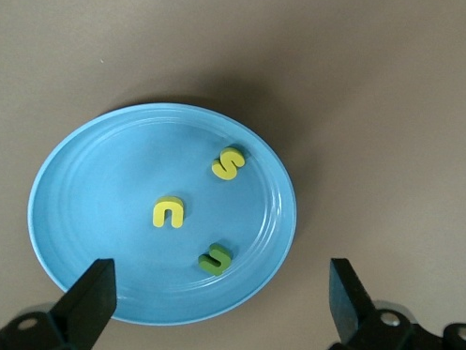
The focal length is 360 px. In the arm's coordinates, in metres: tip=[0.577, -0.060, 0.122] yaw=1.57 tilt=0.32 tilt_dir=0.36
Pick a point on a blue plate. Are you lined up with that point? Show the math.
Blue plate: at (85, 209)
Where the gripper would land: (213, 151)
Error right in the picture: about -0.101 m
Error up in the picture: about -0.041 m
Picture right, in the arm's axes = (cos(yaw), sin(yaw)) = (cos(1.57), sin(1.57)) = (0.001, 1.000)
Picture up, in the arm's axes = (-sin(yaw), cos(yaw)) = (-1.000, 0.001)
Move = error right * picture right + error up * picture up = -0.101 * (0.001, 1.000) + (-0.041) * (-1.000, 0.001) = (0.041, -0.101) m
New position = tip + move = (0.577, -0.060) + (0.041, -0.101) = (0.618, -0.161) m
Length of the move = sqrt(0.041^2 + (-0.101)^2) = 0.109 m
Lined up (within 0.02 m)? 0.109 >= 0.02, so no
